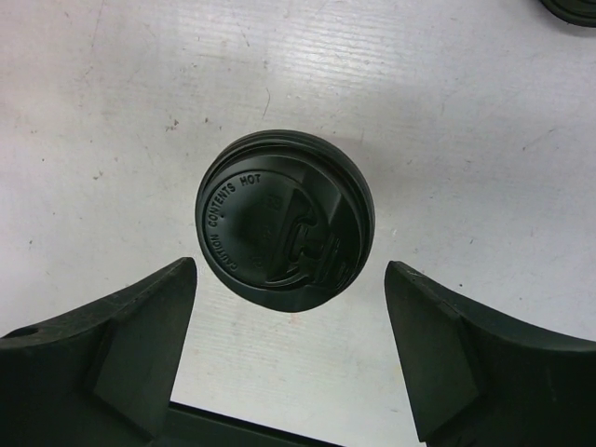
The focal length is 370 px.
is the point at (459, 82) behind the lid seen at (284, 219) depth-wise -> Yes
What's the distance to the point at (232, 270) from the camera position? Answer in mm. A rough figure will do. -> 172
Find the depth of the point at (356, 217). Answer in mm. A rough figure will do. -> 156
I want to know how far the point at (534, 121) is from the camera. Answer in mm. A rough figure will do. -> 224
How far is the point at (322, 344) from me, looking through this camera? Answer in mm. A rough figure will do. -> 305
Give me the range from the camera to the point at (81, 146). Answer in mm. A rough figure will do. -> 282
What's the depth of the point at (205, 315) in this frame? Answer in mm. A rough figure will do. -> 315
